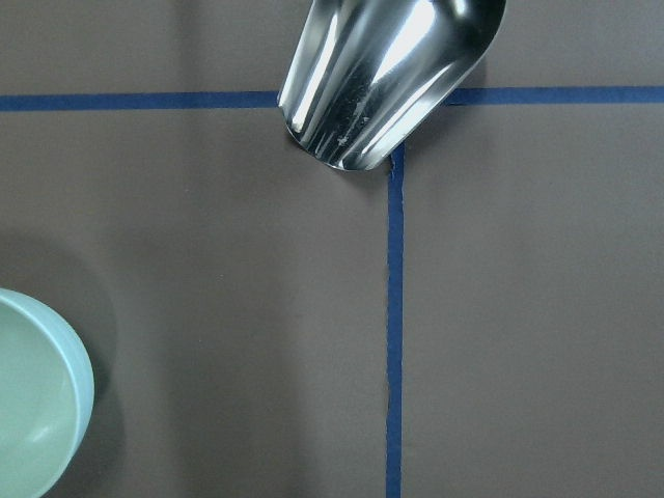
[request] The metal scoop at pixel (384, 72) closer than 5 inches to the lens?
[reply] no
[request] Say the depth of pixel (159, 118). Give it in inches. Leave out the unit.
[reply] 11.9
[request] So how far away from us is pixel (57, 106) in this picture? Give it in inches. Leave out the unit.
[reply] 12.0
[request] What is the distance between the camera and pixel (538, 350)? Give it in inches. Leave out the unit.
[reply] 12.1
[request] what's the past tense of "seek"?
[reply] It's "sought".
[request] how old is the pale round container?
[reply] Can't tell its age from a photo.
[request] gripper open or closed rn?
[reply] Can't tell, no gripper fingers or jaws are clearly visible in the photo.
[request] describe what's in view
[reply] A grey-brown flat surface is marked with blue lines, one running across near the top and one running down from it. A shiny curved metal piece that looks like a scoop comes in from the top edge. Part of a pale, round-rimmed bowl or container is at the lower left.
